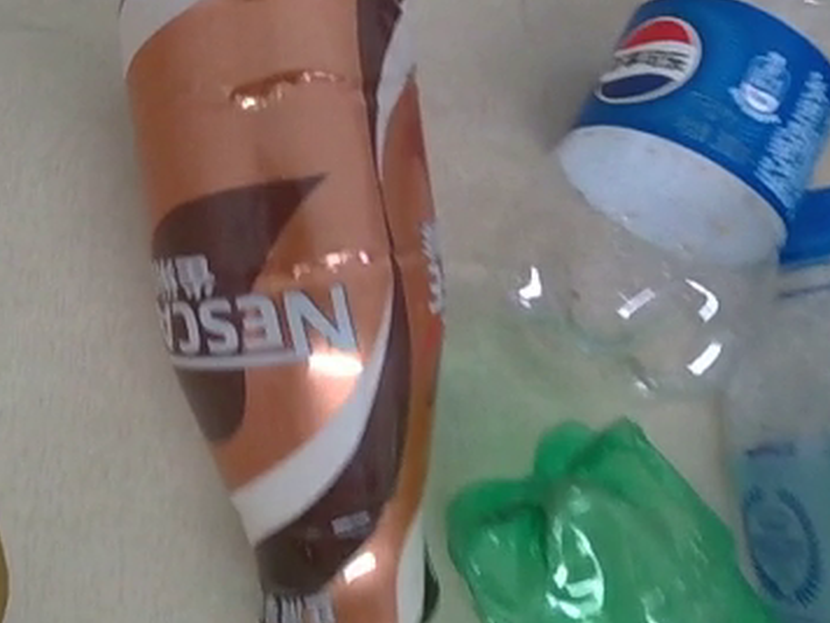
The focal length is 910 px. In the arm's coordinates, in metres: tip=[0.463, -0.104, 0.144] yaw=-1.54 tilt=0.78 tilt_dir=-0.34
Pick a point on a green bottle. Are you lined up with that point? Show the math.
Green bottle: at (614, 600)
Spot straight below the gripper: (279, 485)
Gap right in the picture ≈ 0.063 m
Gap up in the picture ≈ -0.021 m
Picture right, in the arm's axes = (cos(yaw), sin(yaw)) = (cos(-1.54), sin(-1.54)) = (0.031, -1.000)
Picture up, in the arm's axes = (-sin(yaw), cos(yaw)) = (1.000, 0.031)
Move = gap right × picture right + gap up × picture up = 0.063 × (0.031, -1.000) + (-0.021) × (1.000, 0.031) = (-0.019, -0.064) m
Goal = tip + move = (0.463, -0.104) + (-0.019, -0.064) = (0.444, -0.168) m
Length of the move = √((-0.019)² + (-0.064)²) = 0.067 m
Lined up (within 0.02 m)? 0.067 ≥ 0.02, so no
